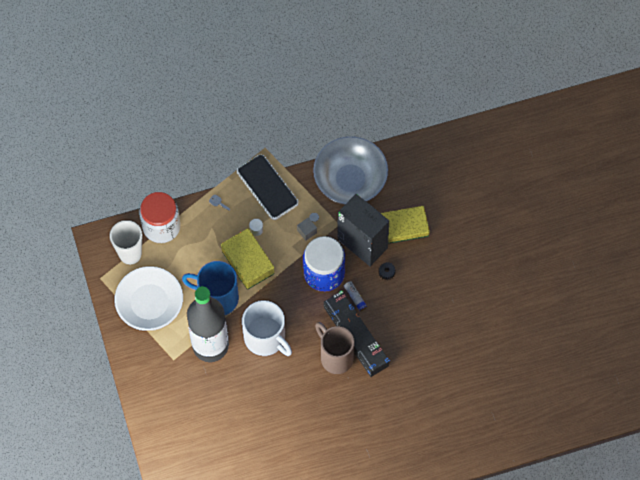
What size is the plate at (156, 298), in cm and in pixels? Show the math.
Real span ≈ 14.0 cm
Endpoints: (115, 298), (182, 298)
Span in pixels = 182 − 115 = 67 px
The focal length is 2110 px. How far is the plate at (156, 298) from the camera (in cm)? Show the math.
Distance = focal length × real span ÷ span in pixels = 2110 × 14.0 ÷ 67 = 440.9 cm
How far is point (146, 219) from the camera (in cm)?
439.1
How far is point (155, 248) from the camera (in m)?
4.47
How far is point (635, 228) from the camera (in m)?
4.49
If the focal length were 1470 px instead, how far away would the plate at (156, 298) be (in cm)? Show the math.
Distance = focal length × real span ÷ span in pixels = 1470 × 14.0 ÷ 67 = 307.2 cm
